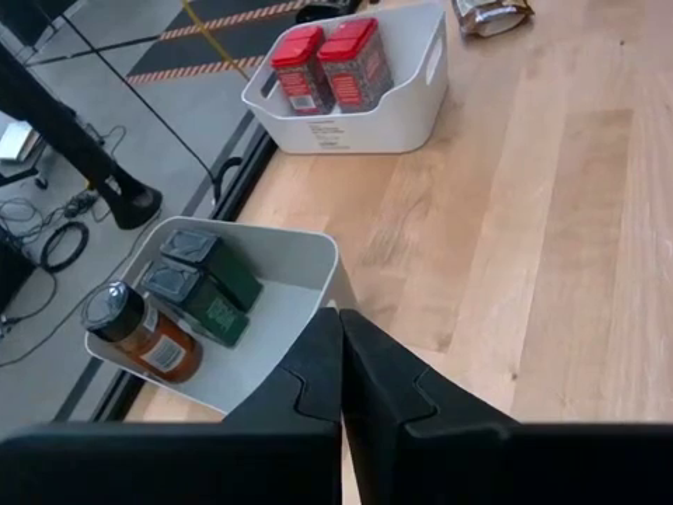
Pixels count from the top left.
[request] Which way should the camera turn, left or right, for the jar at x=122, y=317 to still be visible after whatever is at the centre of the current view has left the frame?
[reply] Left
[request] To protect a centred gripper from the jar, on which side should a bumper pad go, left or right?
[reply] Left
